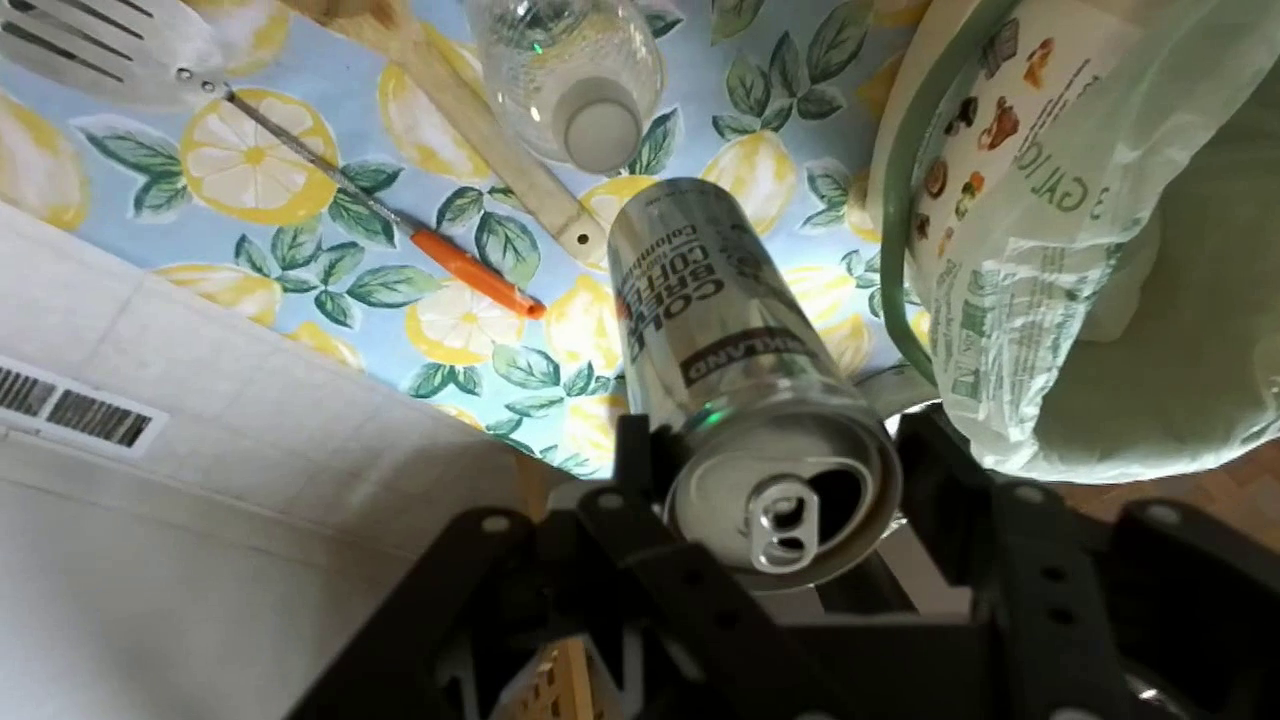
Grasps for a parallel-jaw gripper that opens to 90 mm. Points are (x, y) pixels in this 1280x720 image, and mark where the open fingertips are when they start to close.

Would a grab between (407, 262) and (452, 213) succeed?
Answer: Yes

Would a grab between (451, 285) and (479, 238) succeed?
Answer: Yes

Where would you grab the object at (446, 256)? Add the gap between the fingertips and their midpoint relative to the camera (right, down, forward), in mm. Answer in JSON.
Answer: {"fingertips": [[410, 256], [447, 218]], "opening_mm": 35, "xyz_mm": [-132, -78, 447]}

